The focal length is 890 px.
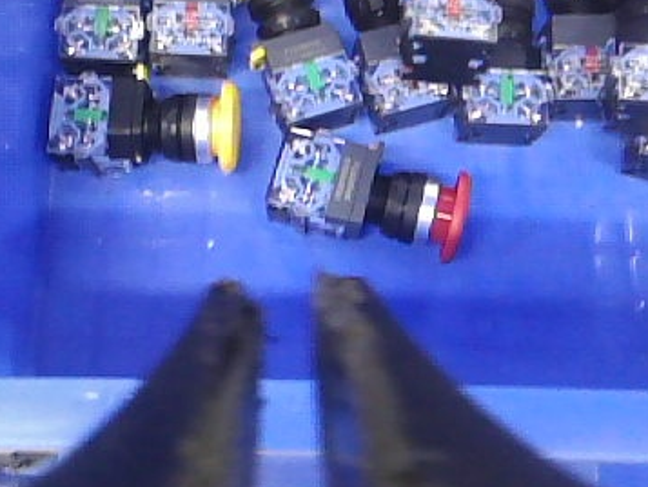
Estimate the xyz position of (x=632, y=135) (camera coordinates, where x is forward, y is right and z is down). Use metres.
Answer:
(0.363, 0.124, -0.044)

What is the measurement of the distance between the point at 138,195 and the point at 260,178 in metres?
0.051

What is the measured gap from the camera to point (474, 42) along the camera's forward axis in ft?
1.090

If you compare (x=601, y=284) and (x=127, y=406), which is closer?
(x=127, y=406)

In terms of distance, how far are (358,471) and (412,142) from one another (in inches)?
12.02

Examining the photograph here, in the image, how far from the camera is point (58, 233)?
36.6 cm

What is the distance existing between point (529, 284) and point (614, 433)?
0.173 metres

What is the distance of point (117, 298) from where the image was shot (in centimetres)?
36.3

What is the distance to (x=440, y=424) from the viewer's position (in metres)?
0.087

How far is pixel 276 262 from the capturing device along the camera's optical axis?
369mm

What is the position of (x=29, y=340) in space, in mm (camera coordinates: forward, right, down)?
(352, -115, 38)

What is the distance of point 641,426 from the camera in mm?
204

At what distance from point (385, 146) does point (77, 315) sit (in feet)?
0.478

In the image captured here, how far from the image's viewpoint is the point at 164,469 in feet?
0.256

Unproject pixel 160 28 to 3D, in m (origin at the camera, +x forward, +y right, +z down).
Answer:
(0.357, -0.067, -0.088)

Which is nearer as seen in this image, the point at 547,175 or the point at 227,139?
the point at 227,139

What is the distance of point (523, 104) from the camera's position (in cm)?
36.2

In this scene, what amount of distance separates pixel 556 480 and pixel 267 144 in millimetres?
306

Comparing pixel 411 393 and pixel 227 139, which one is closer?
pixel 411 393

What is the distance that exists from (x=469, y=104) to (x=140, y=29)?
0.453 ft

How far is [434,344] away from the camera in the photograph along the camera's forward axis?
1.202 feet

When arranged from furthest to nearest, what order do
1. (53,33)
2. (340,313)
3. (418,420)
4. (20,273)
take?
(53,33) → (20,273) → (340,313) → (418,420)

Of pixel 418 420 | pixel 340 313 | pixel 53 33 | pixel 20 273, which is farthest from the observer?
pixel 53 33
